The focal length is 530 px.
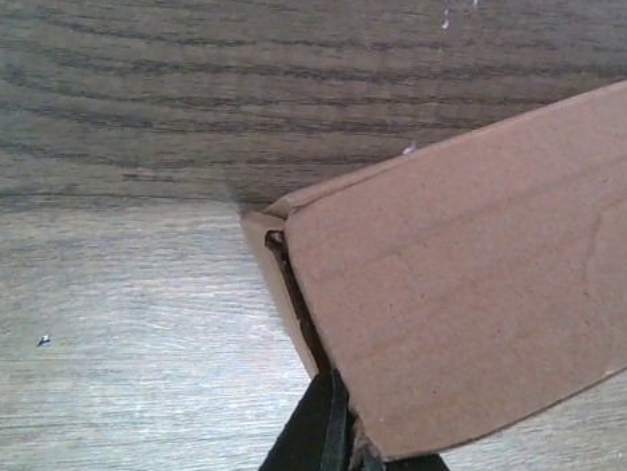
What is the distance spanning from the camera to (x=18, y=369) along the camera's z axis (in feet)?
0.57

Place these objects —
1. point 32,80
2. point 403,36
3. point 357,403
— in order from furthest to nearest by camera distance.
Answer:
point 403,36, point 32,80, point 357,403

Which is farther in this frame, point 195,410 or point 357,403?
point 195,410

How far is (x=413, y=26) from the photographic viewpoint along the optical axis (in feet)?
0.59

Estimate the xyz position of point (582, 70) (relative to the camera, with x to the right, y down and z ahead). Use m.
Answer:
(0.107, -0.066, 0.198)

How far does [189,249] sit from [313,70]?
0.242 ft

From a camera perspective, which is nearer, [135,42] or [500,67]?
[135,42]

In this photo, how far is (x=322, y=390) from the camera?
0.274ft

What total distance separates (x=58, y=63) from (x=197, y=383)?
0.11m

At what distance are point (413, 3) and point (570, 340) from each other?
13.5 centimetres

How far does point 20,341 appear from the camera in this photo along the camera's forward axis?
17.4cm

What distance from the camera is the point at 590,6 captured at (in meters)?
0.19

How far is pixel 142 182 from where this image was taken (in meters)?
0.17

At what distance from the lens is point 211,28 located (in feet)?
0.55

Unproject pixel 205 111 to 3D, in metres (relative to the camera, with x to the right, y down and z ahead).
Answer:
(-0.035, -0.041, 0.172)

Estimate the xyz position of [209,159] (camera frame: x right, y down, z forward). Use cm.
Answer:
(-3.4, -2.5, 17.5)

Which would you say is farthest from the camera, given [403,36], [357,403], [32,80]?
[403,36]

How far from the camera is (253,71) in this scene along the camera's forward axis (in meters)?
0.17

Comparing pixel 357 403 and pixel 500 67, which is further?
pixel 500 67

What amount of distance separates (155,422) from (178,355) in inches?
0.99

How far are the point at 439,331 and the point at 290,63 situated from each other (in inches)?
4.63

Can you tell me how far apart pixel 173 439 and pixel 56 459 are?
37mm

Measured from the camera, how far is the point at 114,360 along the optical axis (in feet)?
0.59
